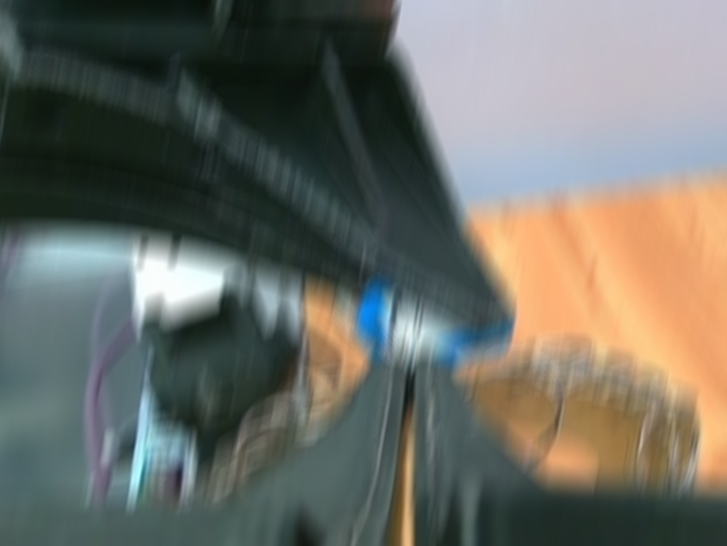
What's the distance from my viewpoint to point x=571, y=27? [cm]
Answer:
Around 66.4 cm
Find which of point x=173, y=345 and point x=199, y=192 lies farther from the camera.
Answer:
Point x=173, y=345
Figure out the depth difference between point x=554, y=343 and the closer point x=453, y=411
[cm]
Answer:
Around 47.5 cm
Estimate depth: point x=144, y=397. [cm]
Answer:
Around 57.8 cm
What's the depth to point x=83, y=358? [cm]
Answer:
Around 62.4 cm
